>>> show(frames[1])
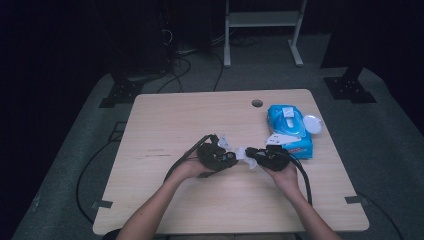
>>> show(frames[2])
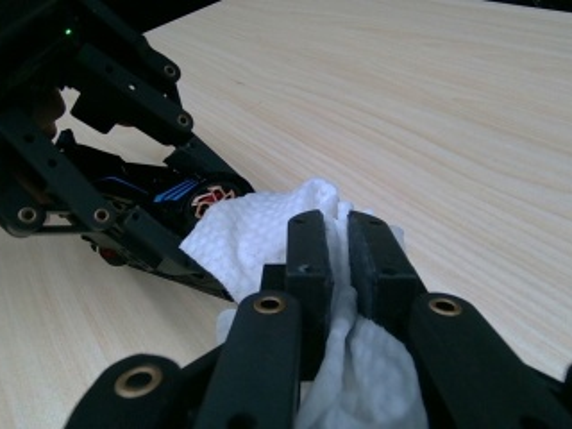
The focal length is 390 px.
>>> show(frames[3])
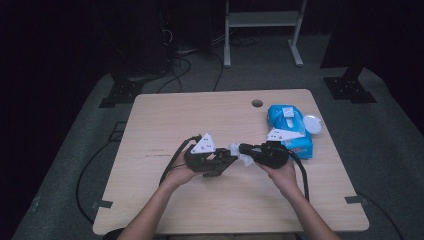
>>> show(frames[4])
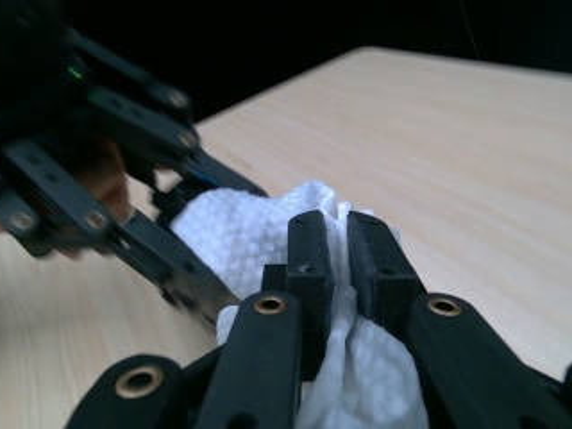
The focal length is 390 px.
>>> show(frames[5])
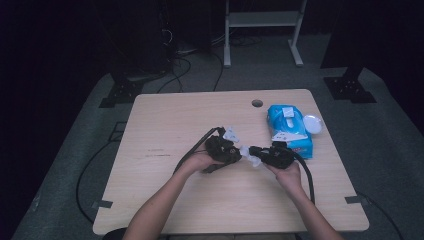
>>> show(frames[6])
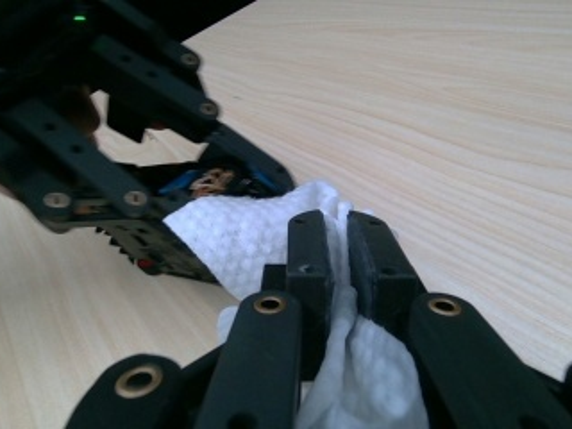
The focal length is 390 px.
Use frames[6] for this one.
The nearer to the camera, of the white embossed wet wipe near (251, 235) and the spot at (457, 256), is the white embossed wet wipe near (251, 235).
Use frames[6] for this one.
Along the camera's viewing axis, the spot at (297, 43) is 0.411 metres out.
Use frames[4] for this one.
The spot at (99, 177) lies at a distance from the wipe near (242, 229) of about 0.112 metres.
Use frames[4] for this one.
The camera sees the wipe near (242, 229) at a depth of 0.104 metres.
